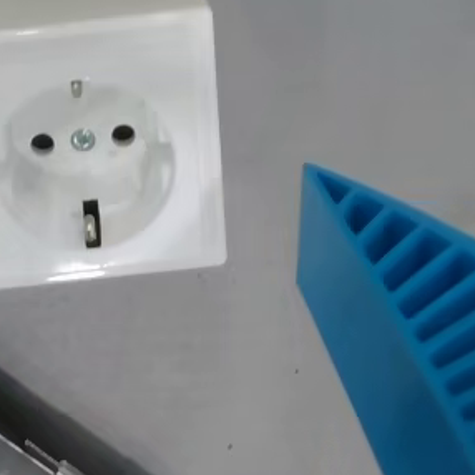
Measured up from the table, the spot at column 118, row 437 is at 0.0 centimeters.
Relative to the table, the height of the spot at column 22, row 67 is 4.7 centimeters.
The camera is 25.3 centimeters above the table.
